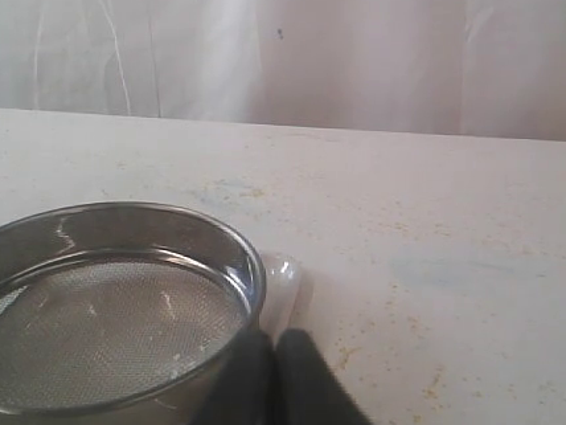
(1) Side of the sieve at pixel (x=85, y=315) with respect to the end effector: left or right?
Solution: left
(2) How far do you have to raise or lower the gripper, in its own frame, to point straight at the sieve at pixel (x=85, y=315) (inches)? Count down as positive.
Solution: 5.9
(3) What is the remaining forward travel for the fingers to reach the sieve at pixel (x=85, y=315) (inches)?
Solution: 11.5
